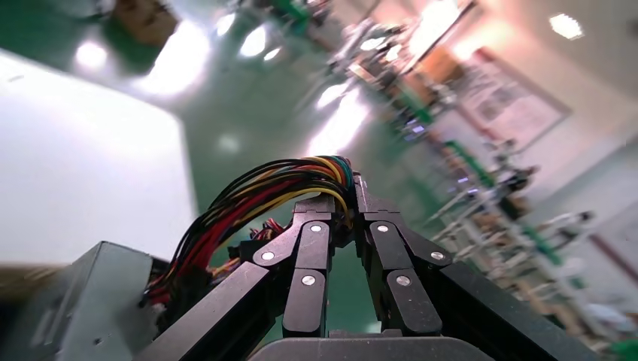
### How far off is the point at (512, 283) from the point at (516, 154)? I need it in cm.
About 532 cm

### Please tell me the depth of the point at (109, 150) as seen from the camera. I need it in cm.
About 71 cm

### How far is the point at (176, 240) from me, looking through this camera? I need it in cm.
About 68 cm

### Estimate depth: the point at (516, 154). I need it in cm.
About 798 cm

